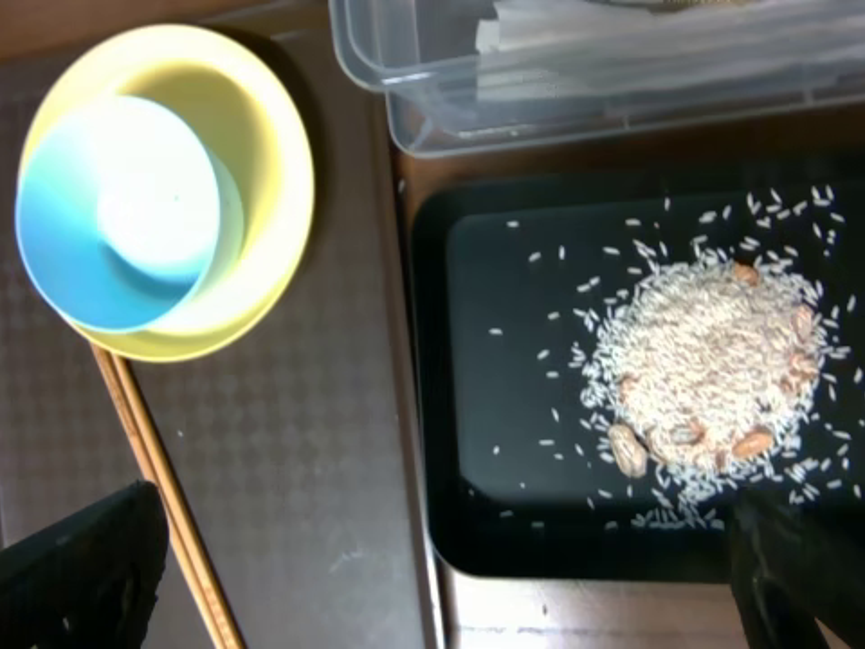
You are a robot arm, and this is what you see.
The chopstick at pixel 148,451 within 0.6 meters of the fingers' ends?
Yep
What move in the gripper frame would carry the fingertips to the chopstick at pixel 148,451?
0.175 meters left; 0.144 meters down; 0.211 meters forward
